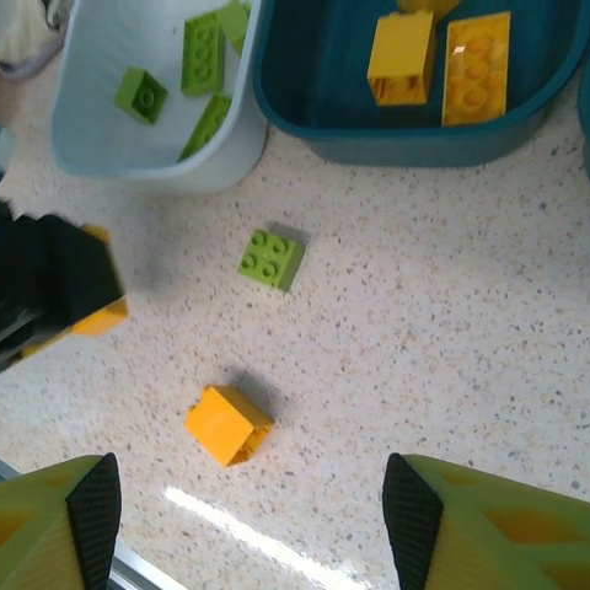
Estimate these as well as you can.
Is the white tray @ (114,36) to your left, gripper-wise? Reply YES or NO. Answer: YES
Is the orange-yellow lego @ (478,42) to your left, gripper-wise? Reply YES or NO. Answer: NO
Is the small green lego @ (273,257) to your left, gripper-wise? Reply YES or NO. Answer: NO
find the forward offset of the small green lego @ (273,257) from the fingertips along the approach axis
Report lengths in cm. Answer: 21.7 centimeters
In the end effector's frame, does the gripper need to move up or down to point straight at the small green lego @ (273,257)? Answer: down
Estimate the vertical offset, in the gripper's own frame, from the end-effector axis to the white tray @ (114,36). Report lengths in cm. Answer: 9.3 centimeters up
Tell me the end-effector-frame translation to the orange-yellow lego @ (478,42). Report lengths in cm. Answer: 12.9 centimeters to the right, 8.4 centimeters up, 23.5 centimeters forward
